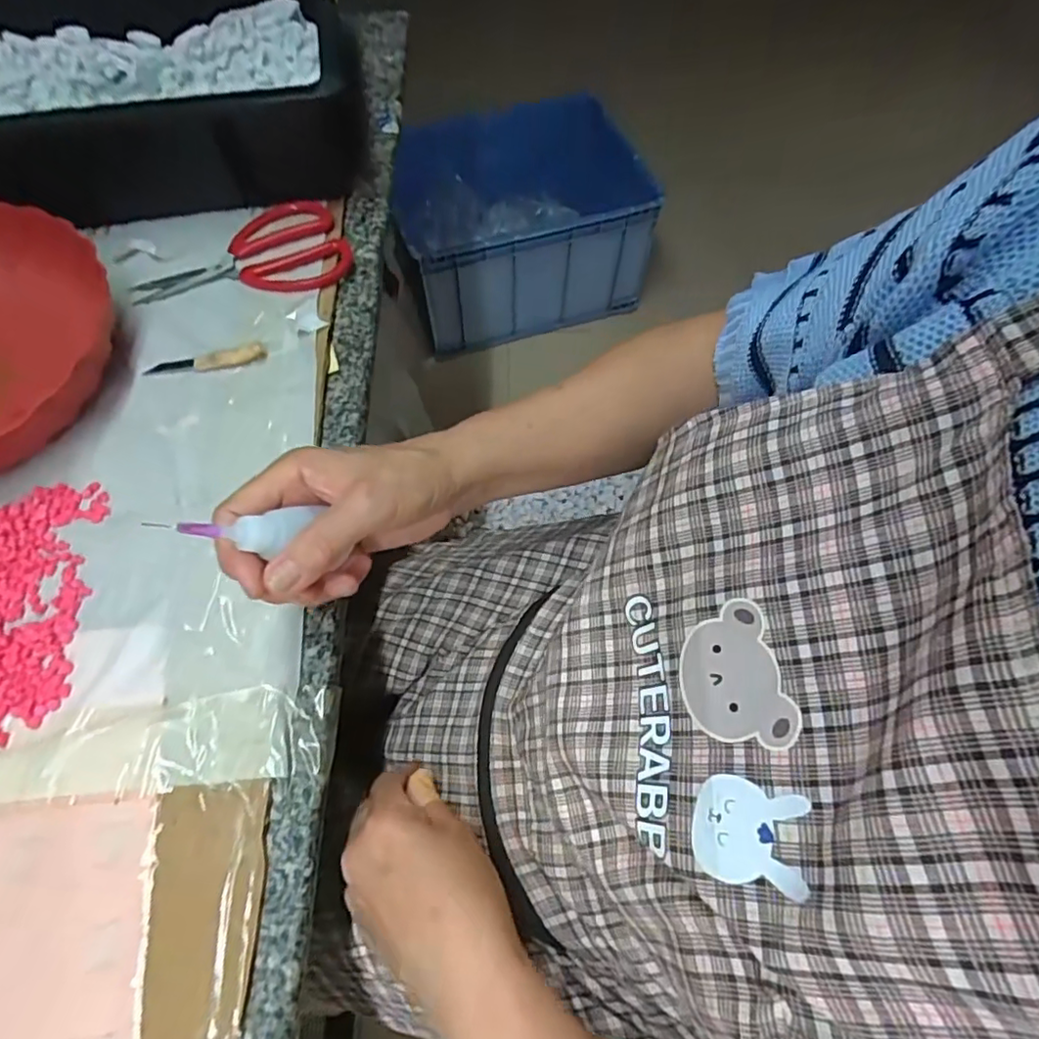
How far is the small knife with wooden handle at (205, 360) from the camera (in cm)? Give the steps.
Endpoints: (143, 375), (266, 348)
Actual size ≈ 9.1 cm
Size in the image = sqrt((266 - 143)^2 + (375 - 348)^2) = 126 px
Focal length ≈ 590 px
Distance from the camera = focal length * actual size / size in the image = 590 * 9.1 / 126 = 42.6 cm
